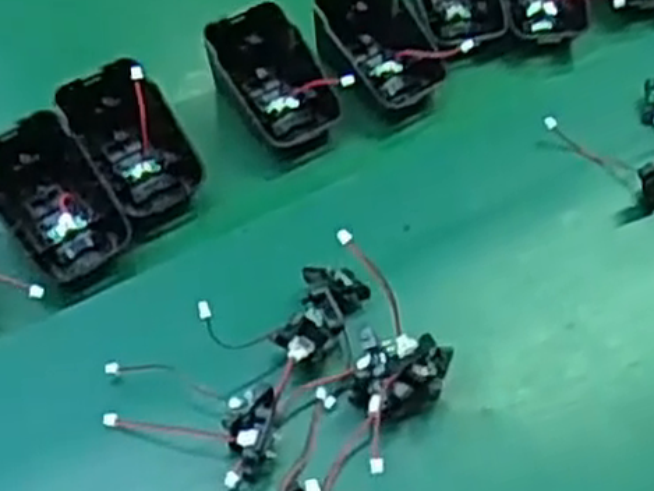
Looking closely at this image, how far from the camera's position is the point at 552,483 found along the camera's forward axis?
395 mm

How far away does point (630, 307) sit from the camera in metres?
0.43

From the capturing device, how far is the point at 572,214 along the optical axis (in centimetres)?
46.7

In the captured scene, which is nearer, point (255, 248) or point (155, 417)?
point (155, 417)

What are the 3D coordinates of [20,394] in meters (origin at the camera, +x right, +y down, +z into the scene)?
(-0.119, 0.058, 0.408)

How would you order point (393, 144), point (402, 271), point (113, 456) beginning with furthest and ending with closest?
1. point (393, 144)
2. point (402, 271)
3. point (113, 456)

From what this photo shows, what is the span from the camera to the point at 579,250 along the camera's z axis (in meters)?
0.45

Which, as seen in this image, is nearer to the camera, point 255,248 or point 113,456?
point 113,456

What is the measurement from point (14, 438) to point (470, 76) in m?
0.28

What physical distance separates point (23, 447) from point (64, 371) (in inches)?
1.32

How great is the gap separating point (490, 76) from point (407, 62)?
4.7 centimetres

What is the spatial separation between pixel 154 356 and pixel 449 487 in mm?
126

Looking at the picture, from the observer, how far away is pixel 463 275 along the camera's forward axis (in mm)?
442

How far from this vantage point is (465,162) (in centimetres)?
48.4

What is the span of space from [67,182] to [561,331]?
21.9 centimetres

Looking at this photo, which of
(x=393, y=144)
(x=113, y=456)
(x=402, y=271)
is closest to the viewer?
(x=113, y=456)

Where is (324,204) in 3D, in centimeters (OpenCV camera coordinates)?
(-0.1, -1.9, 47.0)

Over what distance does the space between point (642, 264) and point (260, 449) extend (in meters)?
0.19

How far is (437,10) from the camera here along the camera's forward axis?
21.43 inches

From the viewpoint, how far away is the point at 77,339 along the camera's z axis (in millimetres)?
423

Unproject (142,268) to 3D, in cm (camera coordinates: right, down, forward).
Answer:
(-7.9, 1.0, 44.8)

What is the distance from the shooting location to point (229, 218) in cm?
46.7

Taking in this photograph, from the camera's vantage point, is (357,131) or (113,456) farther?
(357,131)
